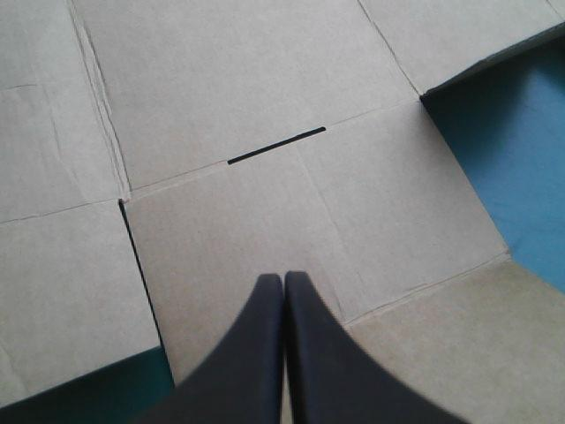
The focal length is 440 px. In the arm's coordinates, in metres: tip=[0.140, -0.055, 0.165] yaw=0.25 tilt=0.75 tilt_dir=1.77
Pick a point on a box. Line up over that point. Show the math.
Box: pixel (246, 71)
Spot straight below the gripper: (274, 331)
Offset right in the image: about -0.014 m
Offset up in the image: about 0.148 m
Image right, in the arm's axes = (cos(yaw), sin(yaw)) = (cos(0.25), sin(0.25)) = (0.969, 0.247)
Image up, in the arm's axes = (-sin(yaw), cos(yaw)) = (-0.247, 0.969)
Move = offset right * image right + offset up * image up = -0.014 * (0.969, 0.247) + 0.148 * (-0.247, 0.969) = (-0.050, 0.140) m
New position = tip + move = (0.140, -0.055) + (-0.050, 0.140) = (0.090, 0.085) m
Distance to move = sqrt((-0.050)^2 + 0.140^2) = 0.149 m
Lined up before the move (within 0.02 m)? 0.149 >= 0.02, so no
